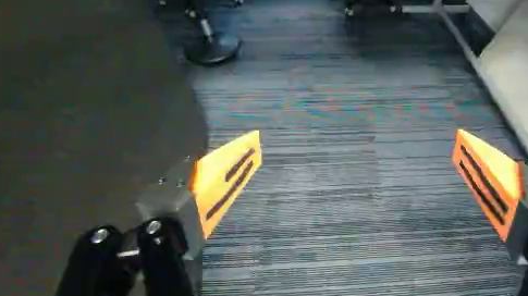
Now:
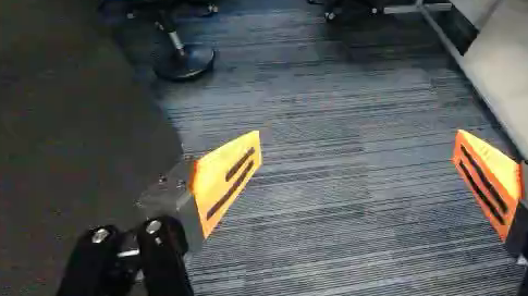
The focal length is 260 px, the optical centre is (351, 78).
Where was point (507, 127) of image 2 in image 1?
[516, 127]
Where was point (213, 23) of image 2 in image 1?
[239, 13]
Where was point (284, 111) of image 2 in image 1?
[302, 99]
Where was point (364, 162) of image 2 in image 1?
[375, 151]
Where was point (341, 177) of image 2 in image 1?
[352, 163]
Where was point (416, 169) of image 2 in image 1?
[424, 161]
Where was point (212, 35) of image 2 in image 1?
[238, 24]
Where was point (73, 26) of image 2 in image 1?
[128, 7]
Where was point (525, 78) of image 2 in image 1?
out of view
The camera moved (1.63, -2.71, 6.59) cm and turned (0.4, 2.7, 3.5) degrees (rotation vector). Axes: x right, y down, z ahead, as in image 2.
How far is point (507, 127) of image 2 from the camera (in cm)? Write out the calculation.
Match in image 1: (516, 127)
Lens distortion: small
Without the rotation = (516, 127) rotated by (-0.4, -2.7, -3.5) degrees = (502, 118)
Parallax in y = 118 - 127 = -9 px, too small to triangulate
Depth ~ 117.9 cm
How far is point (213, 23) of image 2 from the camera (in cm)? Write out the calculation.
Match in image 1: (239, 13)
Lens distortion: small
Without the rotation = (239, 13) rotated by (-0.4, -2.7, -3.5) degrees = (221, 21)
Parallax in x = 221 - 213 = 8 px, too small to triangulate
Depth ~ 192.8 cm
